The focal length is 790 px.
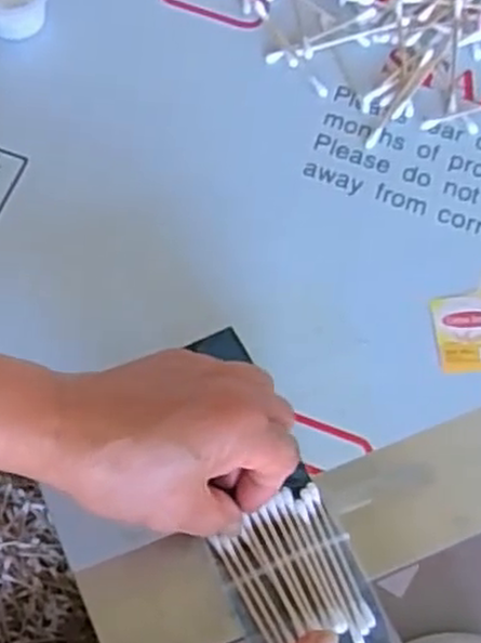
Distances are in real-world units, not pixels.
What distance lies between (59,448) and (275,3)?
33.5 cm

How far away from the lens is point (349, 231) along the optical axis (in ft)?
1.500

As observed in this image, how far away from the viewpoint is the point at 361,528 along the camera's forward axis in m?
0.381

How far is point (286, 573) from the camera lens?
0.360 meters

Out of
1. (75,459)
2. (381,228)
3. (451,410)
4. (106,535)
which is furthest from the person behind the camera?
(381,228)

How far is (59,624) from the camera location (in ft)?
2.306

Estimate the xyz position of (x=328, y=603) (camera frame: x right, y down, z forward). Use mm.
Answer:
(41, 130, 355)

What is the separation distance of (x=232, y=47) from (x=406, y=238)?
0.161 m

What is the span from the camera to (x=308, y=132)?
0.480 metres

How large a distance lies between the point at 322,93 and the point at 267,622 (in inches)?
12.06

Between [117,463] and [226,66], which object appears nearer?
[117,463]

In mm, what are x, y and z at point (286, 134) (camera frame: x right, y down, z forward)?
(25, -104, 477)

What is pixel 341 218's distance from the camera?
46.1cm

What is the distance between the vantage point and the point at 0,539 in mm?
701

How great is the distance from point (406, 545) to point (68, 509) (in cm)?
16.5

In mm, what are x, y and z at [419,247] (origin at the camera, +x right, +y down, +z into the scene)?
(97, -38, 455)

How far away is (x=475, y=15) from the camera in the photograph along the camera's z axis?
516 millimetres

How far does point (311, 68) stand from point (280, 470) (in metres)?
0.263

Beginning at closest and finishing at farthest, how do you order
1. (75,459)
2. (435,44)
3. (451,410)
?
(75,459) < (451,410) < (435,44)

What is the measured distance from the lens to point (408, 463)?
1.305 feet

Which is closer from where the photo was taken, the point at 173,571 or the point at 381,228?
the point at 173,571

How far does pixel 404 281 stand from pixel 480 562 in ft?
1.619
